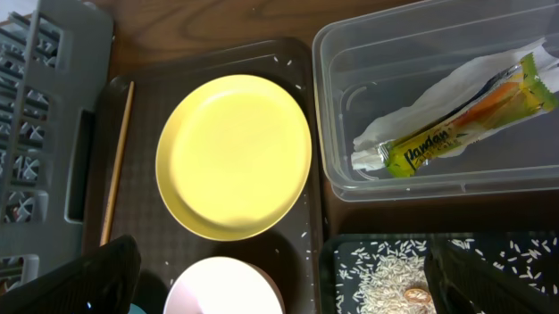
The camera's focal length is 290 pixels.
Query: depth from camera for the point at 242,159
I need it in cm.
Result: The point at 242,159 sits about 33.0 cm away.
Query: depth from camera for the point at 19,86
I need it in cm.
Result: The point at 19,86 sits about 32.0 cm away.
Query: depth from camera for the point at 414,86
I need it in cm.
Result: The point at 414,86 sits about 29.4 cm away.
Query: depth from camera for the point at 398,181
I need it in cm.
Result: The point at 398,181 sits about 27.7 cm away.
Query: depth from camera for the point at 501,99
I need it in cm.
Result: The point at 501,99 sits about 22.8 cm away.
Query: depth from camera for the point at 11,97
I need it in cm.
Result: The point at 11,97 sits about 32.2 cm away.
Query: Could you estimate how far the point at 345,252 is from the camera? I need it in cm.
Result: About 28.3 cm from the camera.
